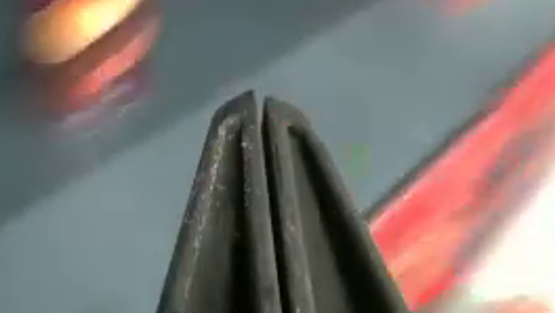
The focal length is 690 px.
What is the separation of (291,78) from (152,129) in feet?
0.378

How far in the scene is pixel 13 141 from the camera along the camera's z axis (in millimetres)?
387

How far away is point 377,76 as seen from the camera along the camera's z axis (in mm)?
512

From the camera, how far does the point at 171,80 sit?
1.514 feet

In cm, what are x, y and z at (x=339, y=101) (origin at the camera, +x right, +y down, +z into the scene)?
(4.2, -3.8, 48.5)

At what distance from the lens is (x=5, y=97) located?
0.411 m

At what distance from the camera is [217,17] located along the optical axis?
0.521 metres

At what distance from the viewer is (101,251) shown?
0.342 meters

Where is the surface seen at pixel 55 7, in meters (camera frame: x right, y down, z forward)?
(-0.115, -0.078, 0.349)

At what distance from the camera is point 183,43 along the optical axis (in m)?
0.493

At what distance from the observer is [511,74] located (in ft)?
1.792

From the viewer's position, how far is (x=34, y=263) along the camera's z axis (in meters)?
0.325

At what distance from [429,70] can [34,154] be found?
298 mm

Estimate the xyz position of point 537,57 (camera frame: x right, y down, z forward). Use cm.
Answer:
(20.3, -7.8, 56.9)
